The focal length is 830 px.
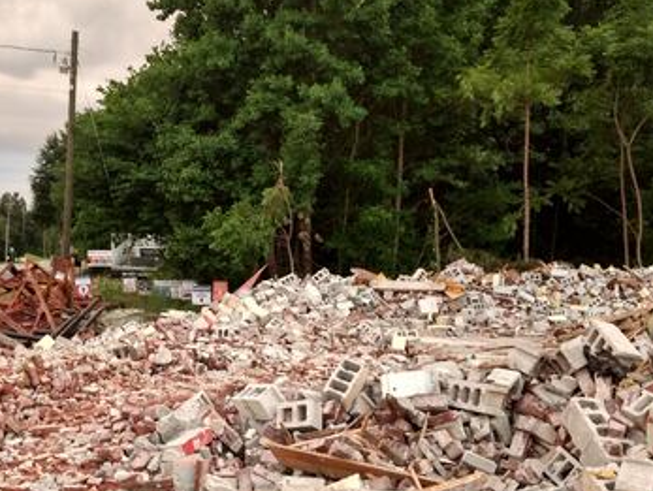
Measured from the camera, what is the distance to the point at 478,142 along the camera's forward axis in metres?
26.7

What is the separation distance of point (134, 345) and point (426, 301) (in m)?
6.26

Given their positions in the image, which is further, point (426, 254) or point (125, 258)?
point (125, 258)

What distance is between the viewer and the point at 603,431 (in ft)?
22.5

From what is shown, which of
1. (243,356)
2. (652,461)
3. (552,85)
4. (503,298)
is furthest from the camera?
(552,85)

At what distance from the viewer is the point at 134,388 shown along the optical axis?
31.7 feet

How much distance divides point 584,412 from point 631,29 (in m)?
17.5

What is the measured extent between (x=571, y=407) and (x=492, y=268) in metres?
14.1

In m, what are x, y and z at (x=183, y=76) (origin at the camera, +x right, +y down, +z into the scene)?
(-3.94, -4.66, 22.86)

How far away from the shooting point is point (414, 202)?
2656 cm

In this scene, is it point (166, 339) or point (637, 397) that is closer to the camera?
point (637, 397)

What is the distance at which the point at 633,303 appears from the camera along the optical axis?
52.7ft

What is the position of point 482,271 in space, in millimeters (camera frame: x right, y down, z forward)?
(3372, 585, 18559)

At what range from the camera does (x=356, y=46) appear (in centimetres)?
2336

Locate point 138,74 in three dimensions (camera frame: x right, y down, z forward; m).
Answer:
(-5.96, -5.42, 26.19)

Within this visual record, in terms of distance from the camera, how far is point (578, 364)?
7916mm

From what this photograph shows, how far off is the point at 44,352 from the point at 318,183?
13.5m

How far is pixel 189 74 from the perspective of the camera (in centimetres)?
2279

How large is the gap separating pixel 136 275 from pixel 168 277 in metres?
10.1

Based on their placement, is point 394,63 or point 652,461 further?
point 394,63

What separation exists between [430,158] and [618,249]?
30.1ft

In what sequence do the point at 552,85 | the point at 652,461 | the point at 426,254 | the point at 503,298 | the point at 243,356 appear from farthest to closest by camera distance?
the point at 426,254
the point at 552,85
the point at 503,298
the point at 243,356
the point at 652,461

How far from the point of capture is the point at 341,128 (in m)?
24.2
